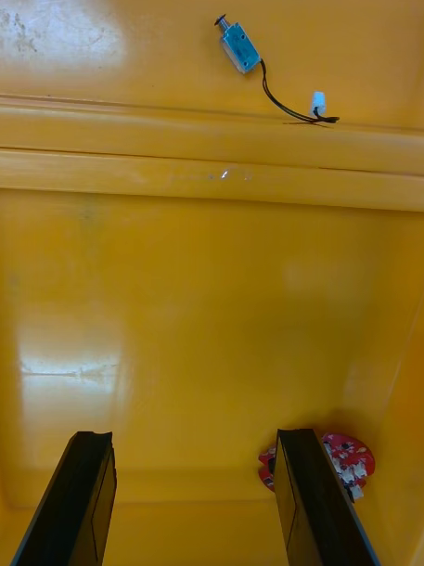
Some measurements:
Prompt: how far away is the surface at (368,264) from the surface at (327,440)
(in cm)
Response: 14.0 cm

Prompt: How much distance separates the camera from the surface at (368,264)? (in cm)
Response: 24.1 cm

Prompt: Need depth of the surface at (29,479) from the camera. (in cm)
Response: 28.7 cm

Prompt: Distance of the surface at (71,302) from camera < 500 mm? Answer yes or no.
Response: yes

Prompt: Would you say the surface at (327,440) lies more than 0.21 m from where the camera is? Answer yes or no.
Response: yes

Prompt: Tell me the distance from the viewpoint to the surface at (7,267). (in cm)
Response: 21.7 cm

